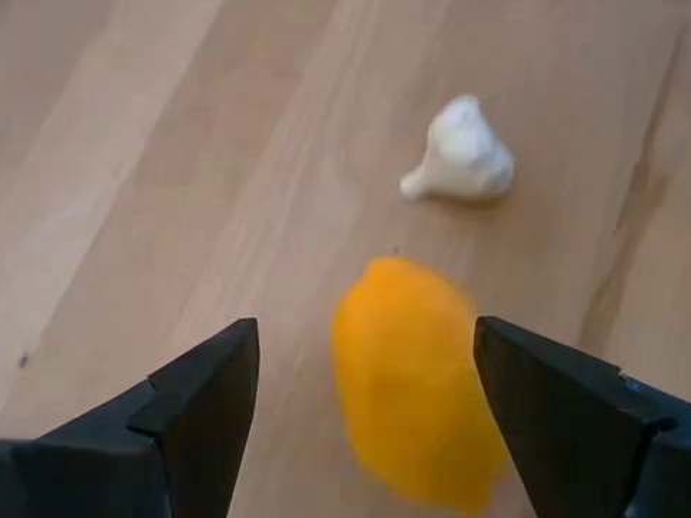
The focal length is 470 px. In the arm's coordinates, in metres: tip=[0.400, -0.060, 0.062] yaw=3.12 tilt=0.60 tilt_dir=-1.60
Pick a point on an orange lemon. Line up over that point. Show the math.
Orange lemon: at (416, 382)
Where the gripper would land: (352, 354)
Gap right in the picture ≈ 0.019 m
Gap up in the picture ≈ -0.009 m
Picture right, in the arm's axes = (cos(yaw), sin(yaw)) = (cos(3.12), sin(3.12)) = (-1.000, 0.022)
Picture up, in the arm's axes = (-sin(yaw), cos(yaw)) = (-0.022, -1.000)
Move = gap right × picture right + gap up × picture up = 0.019 × (-1.000, 0.022) + (-0.009) × (-0.022, -1.000) = (-0.019, 0.009) m
Target = tip + move = (0.400, -0.060) + (-0.019, 0.009) = (0.381, -0.051) m
Length of the move = √((-0.019)² + 0.009²) = 0.021 m
Lined up to begin with (within 0.02 m)? 0.021 ≥ 0.02, so no
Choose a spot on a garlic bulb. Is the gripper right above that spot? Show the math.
Garlic bulb: at (461, 151)
Where the gripper would land: (352, 354)
Gap right in the picture ≈ 0.037 m
Gap up in the picture ≈ 0.067 m
Picture right, in the arm's axes = (cos(yaw), sin(yaw)) = (cos(3.12), sin(3.12)) = (-1.000, 0.022)
Picture up, in the arm's axes = (-sin(yaw), cos(yaw)) = (-0.022, -1.000)
Move = gap right × picture right + gap up × picture up = 0.037 × (-1.000, 0.022) + 0.067 × (-0.022, -1.000) = (-0.038, -0.066) m
Target = tip + move = (0.400, -0.060) + (-0.038, -0.066) = (0.362, -0.126) m
Length of the move = √((-0.038)² + (-0.066)²) = 0.076 m
Lined up (within 0.02 m)? 0.076 ≥ 0.02, so no
